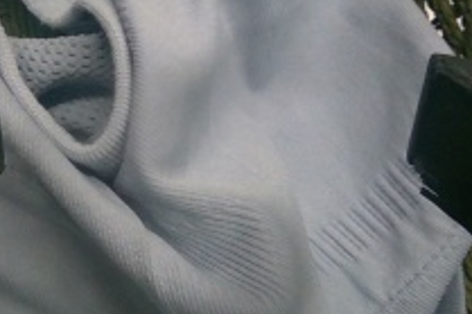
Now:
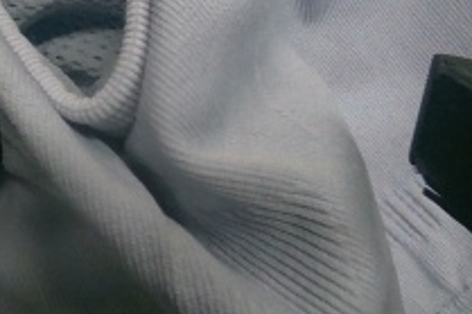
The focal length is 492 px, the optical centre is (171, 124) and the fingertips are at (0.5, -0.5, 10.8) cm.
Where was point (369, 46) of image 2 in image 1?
[302, 107]
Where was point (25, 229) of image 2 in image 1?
[36, 249]
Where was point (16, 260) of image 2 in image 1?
[30, 275]
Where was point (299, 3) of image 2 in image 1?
[245, 76]
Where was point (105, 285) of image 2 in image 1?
[100, 294]
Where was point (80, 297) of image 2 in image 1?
[79, 305]
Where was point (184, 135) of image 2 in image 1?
[157, 168]
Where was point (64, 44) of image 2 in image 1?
[67, 108]
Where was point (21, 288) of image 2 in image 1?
[32, 297]
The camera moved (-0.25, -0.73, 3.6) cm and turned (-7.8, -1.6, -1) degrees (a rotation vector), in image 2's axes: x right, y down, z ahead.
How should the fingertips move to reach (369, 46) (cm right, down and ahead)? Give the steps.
Match in image 1: (302, 107)
Lens distortion: small
Without the rotation = (302, 107) rotated by (7.8, 1.6, 1) degrees = (320, 41)
Shift in x = 320 - 369 = -49 px
Pixels from centre = 320 - 171 = 149 px
Depth = (focal length * move right - pixels from centre * move ahead) / shift = (492 * (-0.25) - 149 * 3.6) / (-49) = (-123 - 536.4) / (-49) = -659.4 / (-49) = 13.5 cm
Right of the camera = (x - centre x) * depth / focal length = (369 - 171) * 13.5 / 492 = 5.4 cm
Down from the camera = (y - centre y) * depth / focal length = (46 - 124) * 13.5 / 492 = -2.1 cm
From the fingertips = (right, down, depth) - fingertips = (5.4, -2.1, 13.5) - (0.5, -0.5, 10.8) = (4.9, -1.6, 2.7) cm
Would closing now pinch that exact spot? no
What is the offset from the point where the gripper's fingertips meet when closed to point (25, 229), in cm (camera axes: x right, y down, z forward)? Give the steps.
Match in image 1: (36, 249)
Lens distortion: small
Without the rotation = (36, 249) rotated by (7.8, 1.6, 1) degrees = (52, 177)
Shift in y = 177 - 229 = -52 px
Pixels from centre = 177 - 124 = 53 px
Depth = (focal length * move down - pixels from centre * move ahead) / shift = (492 * (-0.73) - 53 * 3.6) / (-52) = (-359.16 - 190.8) / (-52) = -549.96 / (-52) = 10.6 cm
Right of the camera = (x - centre x) * depth / focal length = (25 - 171) * 10.6 / 492 = -3.1 cm
Down from the camera = (y - centre y) * depth / focal length = (229 - 124) * 10.6 / 492 = 2.3 cm
From the fingertips = (right, down, depth) - fingertips = (-3.1, 2.3, 10.6) - (0.5, -0.5, 10.8) = (-3.6, 2.8, -0.2) cm
Would closing now pinch that exact spot? no
